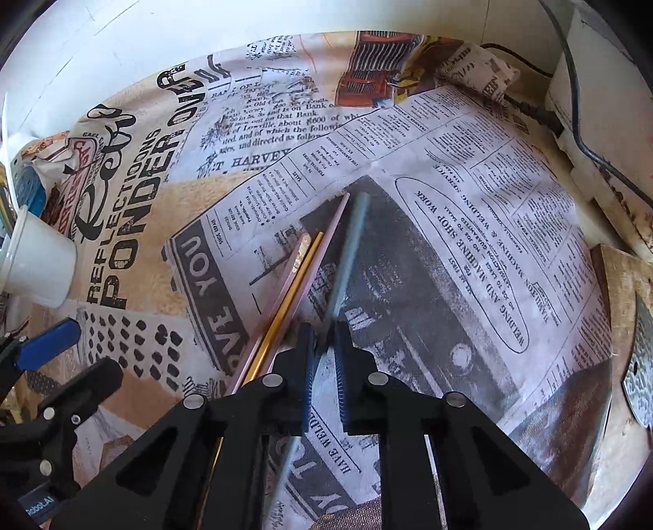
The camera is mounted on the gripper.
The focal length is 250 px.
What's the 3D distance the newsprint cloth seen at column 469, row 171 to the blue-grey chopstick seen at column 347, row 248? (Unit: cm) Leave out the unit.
11.0
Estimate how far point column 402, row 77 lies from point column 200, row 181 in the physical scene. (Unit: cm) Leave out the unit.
22.5
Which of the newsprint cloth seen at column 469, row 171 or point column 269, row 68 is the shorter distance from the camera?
newsprint cloth seen at column 469, row 171
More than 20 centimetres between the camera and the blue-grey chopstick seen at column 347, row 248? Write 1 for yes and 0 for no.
0
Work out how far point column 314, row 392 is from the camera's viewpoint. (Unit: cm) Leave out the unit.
11.7
